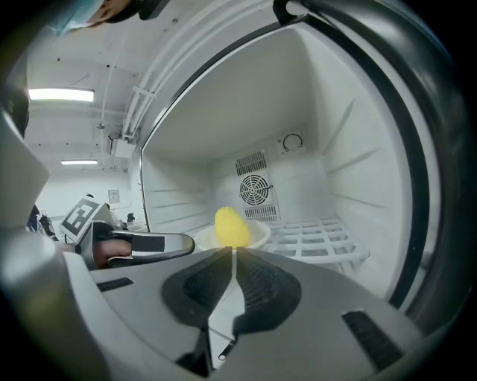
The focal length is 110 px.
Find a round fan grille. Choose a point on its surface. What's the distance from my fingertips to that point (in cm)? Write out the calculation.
Where the fingertips would meet: at (228, 243), depth ≈ 10.7 cm
Round fan grille: at (254, 187), depth ≈ 29.2 cm
Forward = object depth - fingertip depth = 29.2 - 10.7 = 18.5 cm
Right of the fingertips ≈ 5.7 cm
Down from the fingertips ≈ -6.2 cm
Straight-line distance = √(forward² + right² + down²) = √(18.5² + 5.7² + (-6.2)²) = 20.3 cm
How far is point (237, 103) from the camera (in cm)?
15.7
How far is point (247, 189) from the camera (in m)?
0.303
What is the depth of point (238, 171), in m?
0.321
